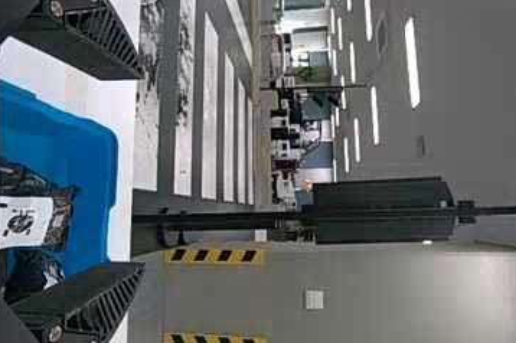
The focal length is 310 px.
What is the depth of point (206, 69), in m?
3.793
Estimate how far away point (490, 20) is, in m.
2.633
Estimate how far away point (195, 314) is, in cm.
238.6
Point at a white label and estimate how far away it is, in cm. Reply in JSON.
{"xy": [25, 212], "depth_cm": 33.0}
